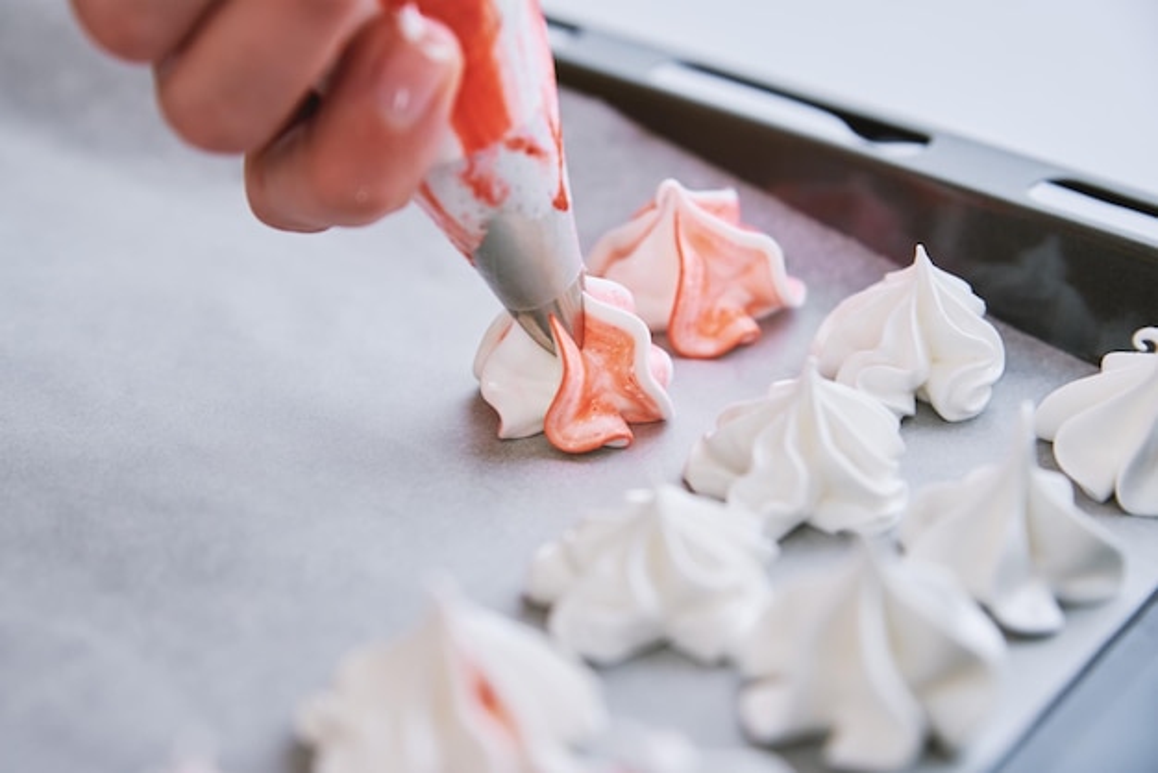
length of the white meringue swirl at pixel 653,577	4 cm.
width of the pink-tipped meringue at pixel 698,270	4 cm.
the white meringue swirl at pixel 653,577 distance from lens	33 cm.
